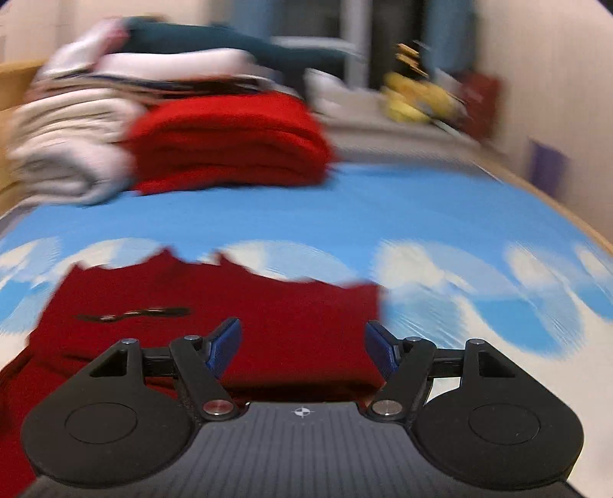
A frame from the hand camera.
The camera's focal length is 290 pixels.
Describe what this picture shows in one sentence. A black two-fingered gripper with blue tips is in front of a dark red garment laid on a bed with a blue and white sheet, with a stack of folded blankets and a window behind.
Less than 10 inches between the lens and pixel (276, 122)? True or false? False.
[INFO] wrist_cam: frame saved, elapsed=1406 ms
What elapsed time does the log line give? 1406 ms
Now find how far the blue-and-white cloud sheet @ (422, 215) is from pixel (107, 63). 42.0 inches.
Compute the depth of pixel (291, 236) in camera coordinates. 21.1 inches.
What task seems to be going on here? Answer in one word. Folding
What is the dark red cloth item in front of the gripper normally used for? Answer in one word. Wearing
